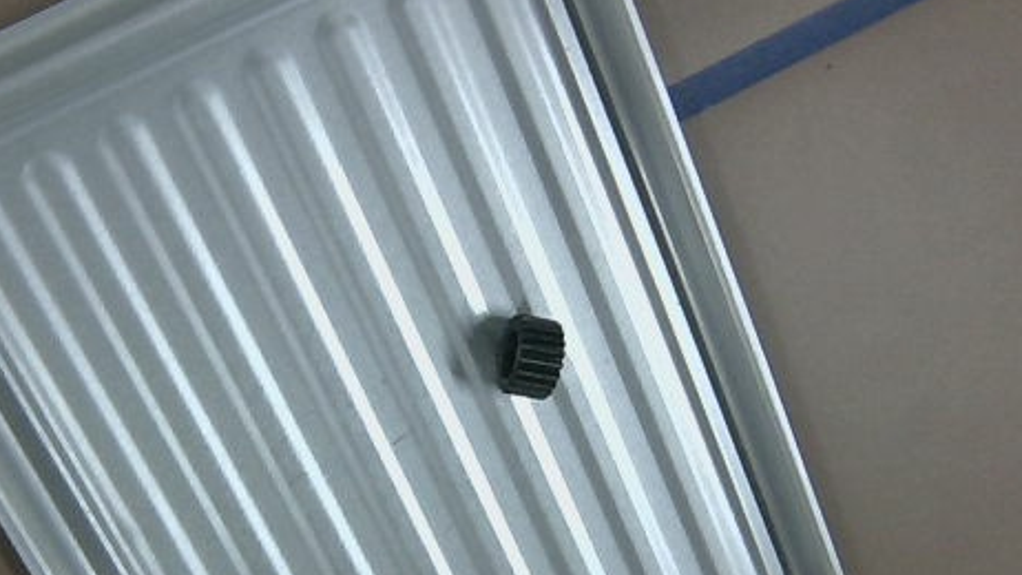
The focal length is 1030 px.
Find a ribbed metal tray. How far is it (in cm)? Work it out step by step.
Position in the image: (193, 242)
Endpoints: (22, 556), (712, 231)
Size in the image = sqrt((712 - 22)^2 + (556 - 231)^2) = 763 px
Real size ≈ 20.5 cm
Distance from the camera = focal length * real size / size in the image = 1030 * 20.5 / 763 = 27.7 cm
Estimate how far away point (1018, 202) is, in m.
0.307
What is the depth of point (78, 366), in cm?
26.7
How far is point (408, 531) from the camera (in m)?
0.294
